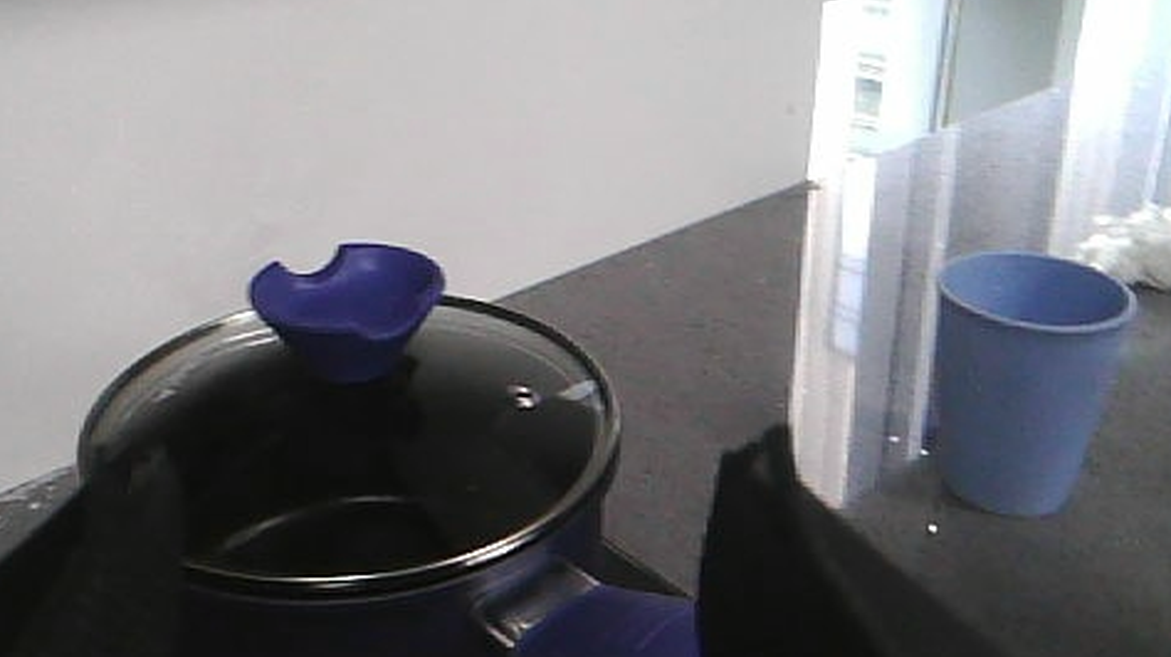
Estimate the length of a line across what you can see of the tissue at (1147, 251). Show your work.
Real span ≈ 4.9 cm
Opposite edges: (1142, 283), (1155, 205)
Apparent span = √((1155 − 1142)² + (283 − 205)²) = 79 px
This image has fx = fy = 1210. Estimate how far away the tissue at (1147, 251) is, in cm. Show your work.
Depth = focal length × real span / apparent span = 1210 × 4.9 / 79 = 75.1 cm
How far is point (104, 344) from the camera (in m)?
0.63
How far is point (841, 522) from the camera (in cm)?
9.1
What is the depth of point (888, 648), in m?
0.08
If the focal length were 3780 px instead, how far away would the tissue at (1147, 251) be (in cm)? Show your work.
Depth = focal length × real span / apparent span = 3780 × 4.9 / 79 = 234.5 cm
